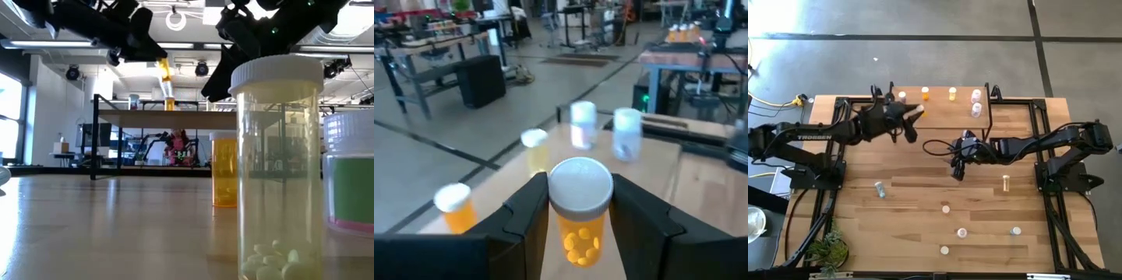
How far is the white cap @ (580,186) to the orange medicine bottle @ (580,214)?

0.01 m

Say which is more distant from the camera: the white cap @ (580,186) or the spot at (467,71).

the spot at (467,71)

Measure the spot at (401,201) to the spot at (429,65), straight line.

2.51 m

Between the spot at (577,84) and the orange medicine bottle @ (580,214), which is at greater depth?

the spot at (577,84)

Find the real distance, not the image one, between the spot at (431,38) and the spot at (496,58).

0.81 m

